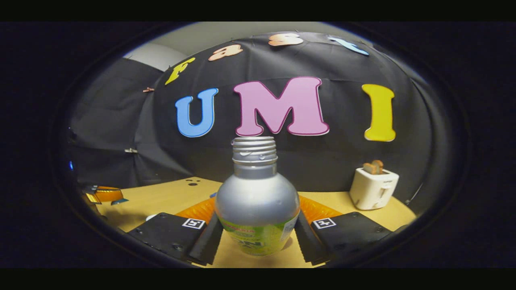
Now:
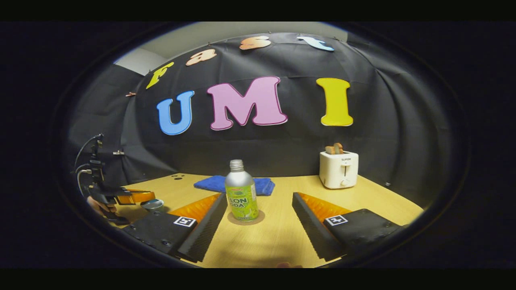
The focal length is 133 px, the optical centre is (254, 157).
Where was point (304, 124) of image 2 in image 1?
[345, 137]
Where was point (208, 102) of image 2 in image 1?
[234, 102]
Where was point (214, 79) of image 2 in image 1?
[242, 77]
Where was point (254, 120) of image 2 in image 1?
[290, 128]
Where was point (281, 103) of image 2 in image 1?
[323, 109]
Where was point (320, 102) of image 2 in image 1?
[365, 112]
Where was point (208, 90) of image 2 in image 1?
[235, 88]
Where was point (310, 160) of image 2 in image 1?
[346, 179]
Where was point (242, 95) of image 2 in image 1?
[277, 96]
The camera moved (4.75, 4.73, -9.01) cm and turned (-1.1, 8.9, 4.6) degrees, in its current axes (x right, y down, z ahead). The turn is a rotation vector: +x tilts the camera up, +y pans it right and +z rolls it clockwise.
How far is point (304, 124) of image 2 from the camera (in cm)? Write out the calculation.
In image 1: (345, 137)
Lens distortion: too large to triangulate
Depth ≈ 54.8 cm
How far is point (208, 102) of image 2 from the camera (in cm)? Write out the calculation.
In image 1: (234, 102)
Lens distortion: too large to triangulate
Depth ≈ 60.0 cm
